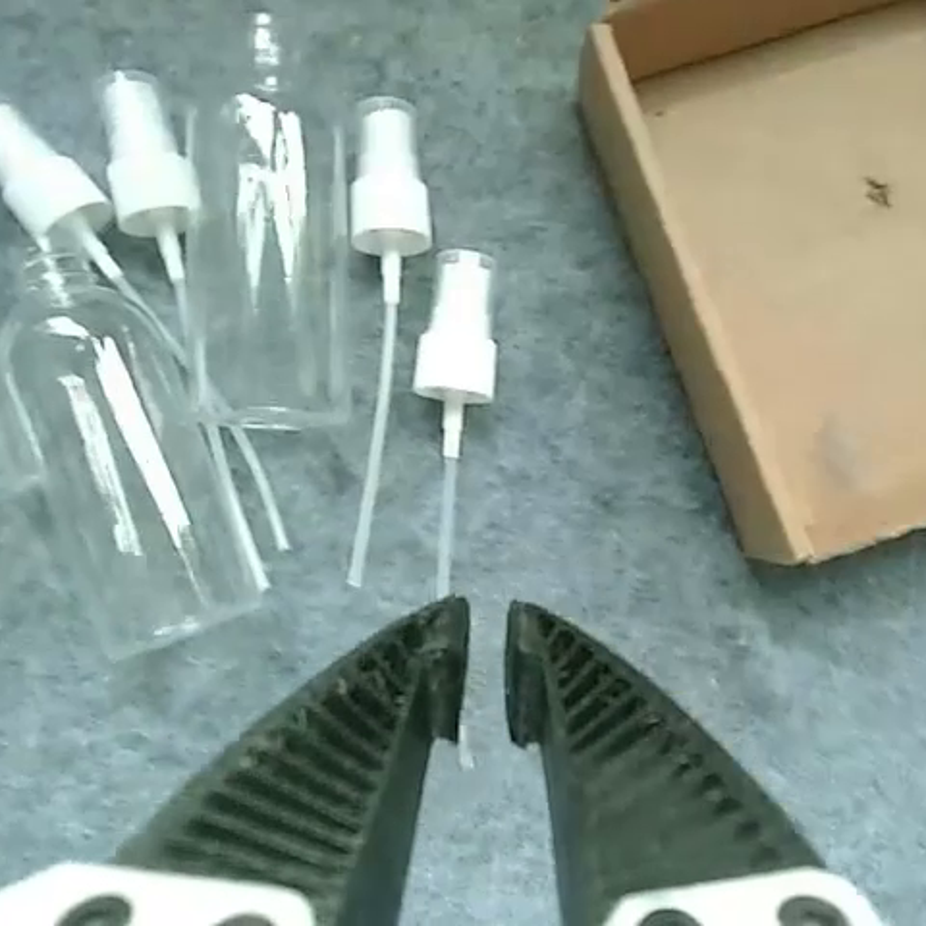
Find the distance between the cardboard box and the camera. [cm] 27.4 cm
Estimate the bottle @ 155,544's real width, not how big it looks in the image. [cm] 4.3 cm
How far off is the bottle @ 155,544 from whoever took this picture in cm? 25.1 cm
